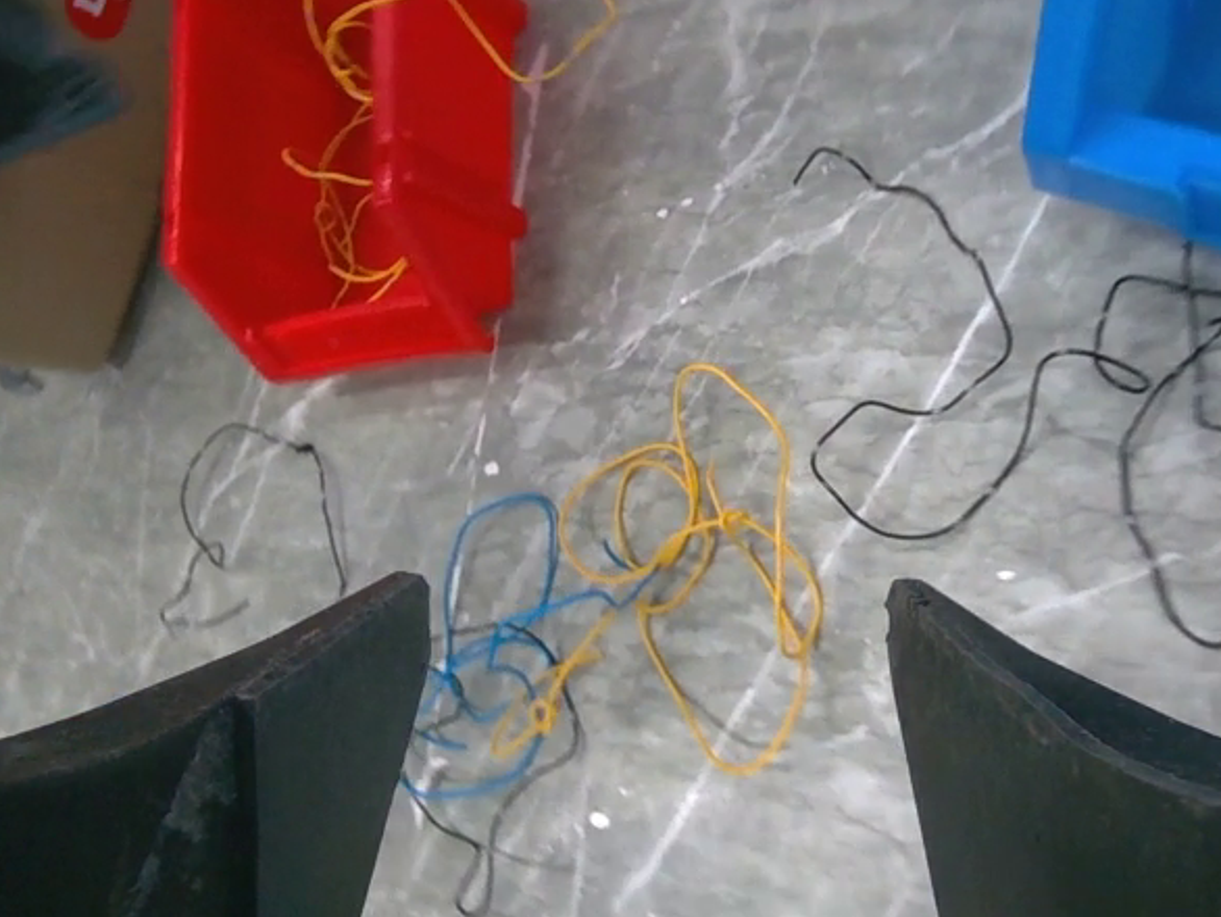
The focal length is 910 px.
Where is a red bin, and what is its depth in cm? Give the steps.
Location: (259, 103)
Opposite edges: (167, 184), (511, 184)
Size in the image = 511 - 167 = 344 px
Physical size ≈ 13.2 cm
Distance from the camera = focal length × physical size / size in the image = 910 × 13.2 / 344 = 34.9 cm
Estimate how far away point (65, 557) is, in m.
0.501
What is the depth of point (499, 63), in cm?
35.0
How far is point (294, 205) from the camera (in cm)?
38.6
